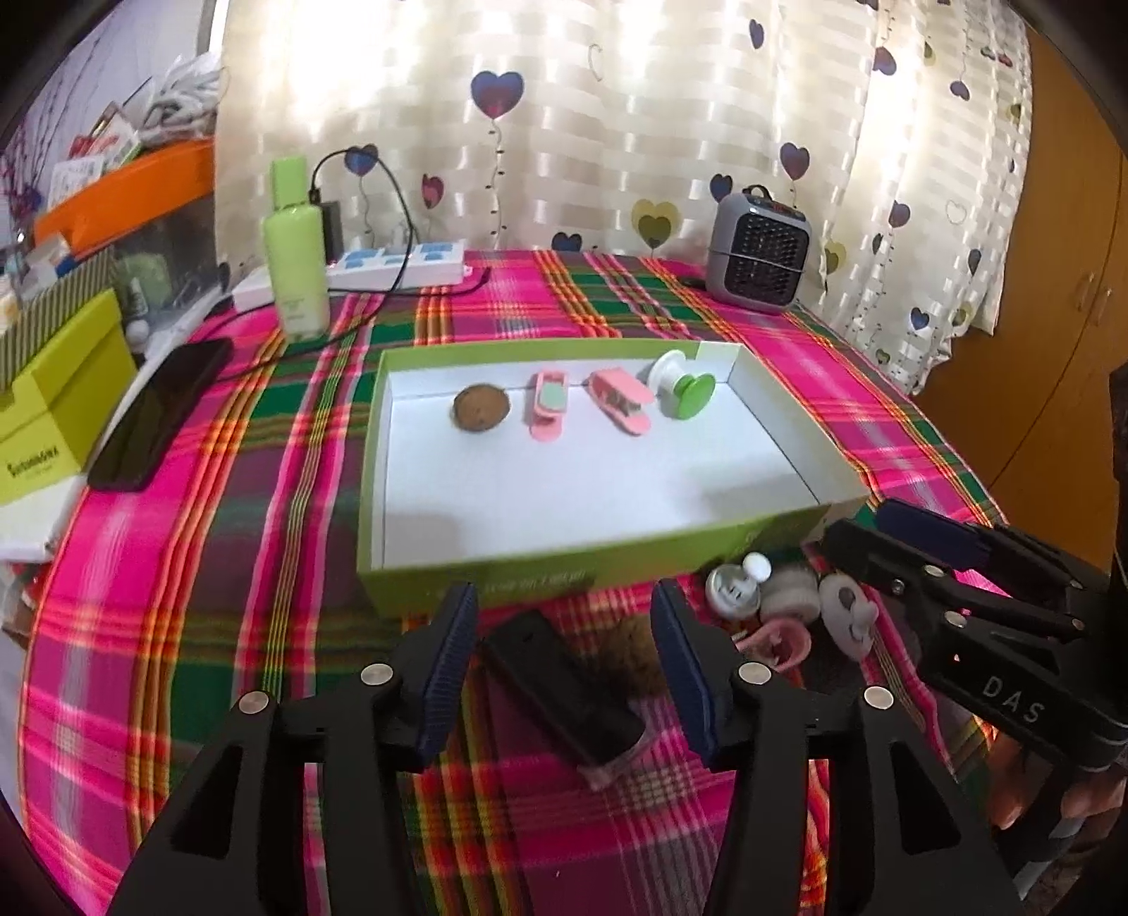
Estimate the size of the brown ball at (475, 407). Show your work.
Actual span ≈ 3.0 cm
Opposite edges: (453, 407), (509, 407)
Span in the image = 509 − 453 = 56 px
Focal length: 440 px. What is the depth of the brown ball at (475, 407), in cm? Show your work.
Depth = focal length × actual span ÷ span in the image = 440 × 3.0 ÷ 56 = 23.6 cm
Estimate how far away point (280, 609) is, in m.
0.150
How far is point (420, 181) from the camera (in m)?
0.429
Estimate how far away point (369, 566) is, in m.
0.138
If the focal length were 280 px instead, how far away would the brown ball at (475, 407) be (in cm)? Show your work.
Depth = focal length × actual span ÷ span in the image = 280 × 3.0 ÷ 56 = 15.0 cm
